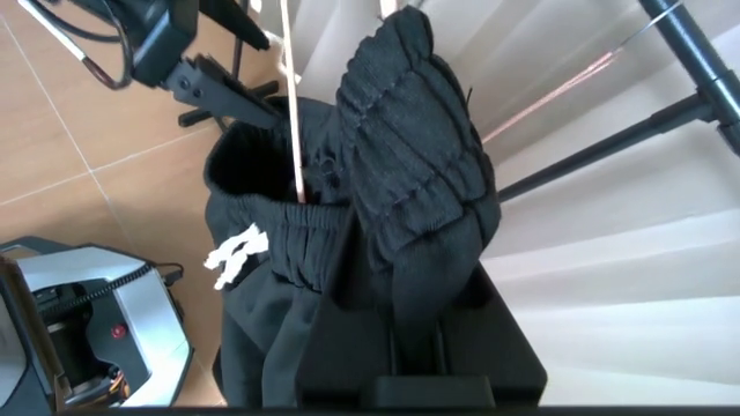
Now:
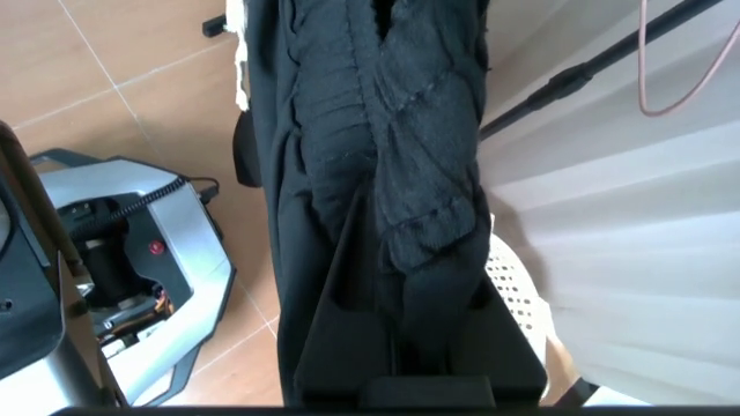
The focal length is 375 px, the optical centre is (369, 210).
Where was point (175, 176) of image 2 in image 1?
[142, 262]
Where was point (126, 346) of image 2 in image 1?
out of view
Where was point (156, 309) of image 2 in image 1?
[110, 390]
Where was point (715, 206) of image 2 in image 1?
[603, 298]
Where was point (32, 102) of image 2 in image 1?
[7, 185]
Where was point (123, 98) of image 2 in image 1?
[96, 181]
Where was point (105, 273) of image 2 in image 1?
[64, 356]
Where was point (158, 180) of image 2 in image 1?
[126, 267]
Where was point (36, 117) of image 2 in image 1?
[9, 199]
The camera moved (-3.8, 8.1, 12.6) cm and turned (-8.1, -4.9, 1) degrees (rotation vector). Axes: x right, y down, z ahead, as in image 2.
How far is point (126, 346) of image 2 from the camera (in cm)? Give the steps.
In image 1: out of view, so can't triangulate
Estimated depth ≈ 78.1 cm
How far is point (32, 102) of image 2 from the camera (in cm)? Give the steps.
In image 1: (7, 185)
Lens distortion: too large to triangulate
Estimated depth ≈ 96.2 cm
